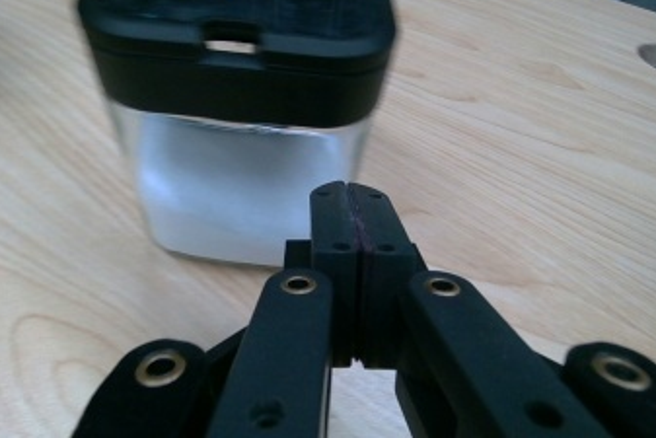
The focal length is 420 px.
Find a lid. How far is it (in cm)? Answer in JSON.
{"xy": [232, 37], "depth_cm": 8.8}
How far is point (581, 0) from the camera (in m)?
0.345
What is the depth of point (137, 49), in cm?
8.6
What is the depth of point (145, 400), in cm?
5.4
